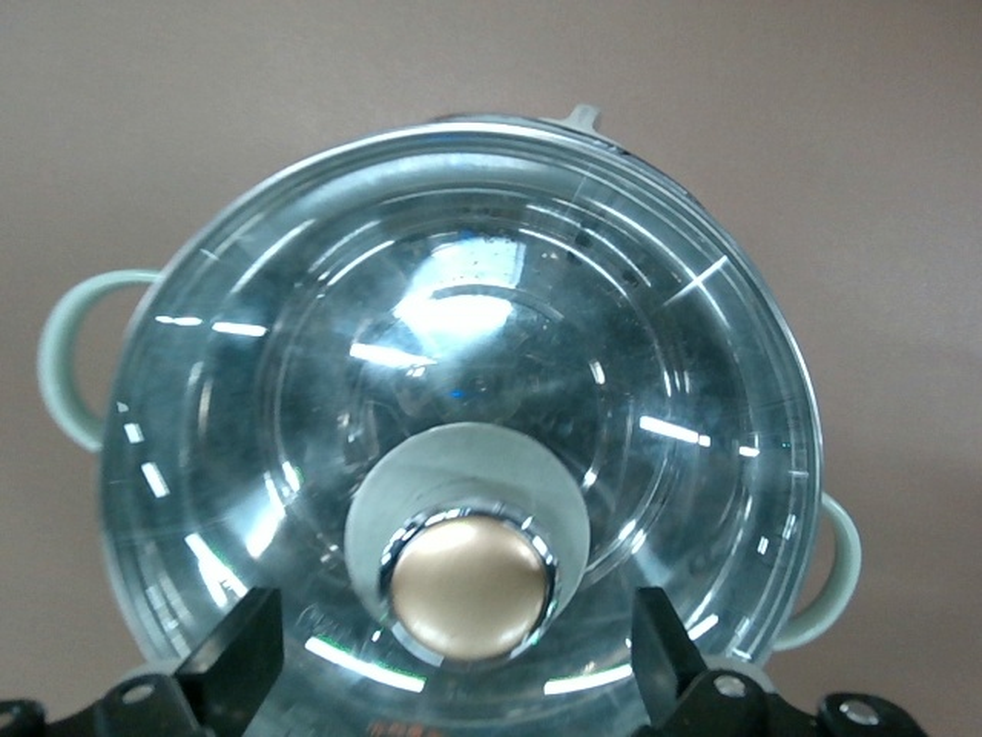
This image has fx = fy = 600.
true width of the tan knob ... 4 centimeters.
depth at the tan knob ... 14 centimeters.
